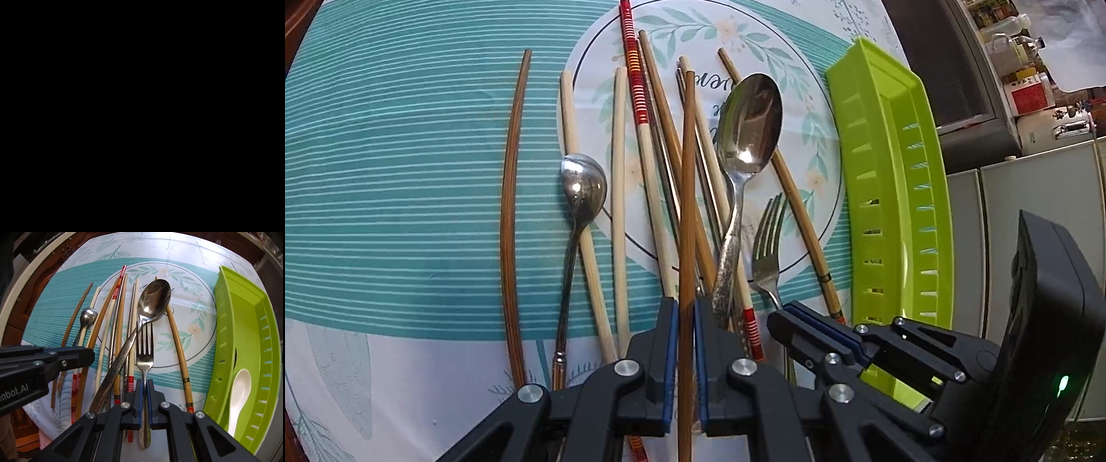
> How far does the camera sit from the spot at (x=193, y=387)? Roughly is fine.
Around 0.12 meters
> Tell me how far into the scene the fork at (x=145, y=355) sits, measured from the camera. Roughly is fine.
Around 0.13 meters
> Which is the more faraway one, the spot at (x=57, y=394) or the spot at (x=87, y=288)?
The spot at (x=87, y=288)
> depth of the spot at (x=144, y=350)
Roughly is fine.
Around 0.14 meters
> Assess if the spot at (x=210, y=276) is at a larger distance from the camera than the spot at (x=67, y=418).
Yes
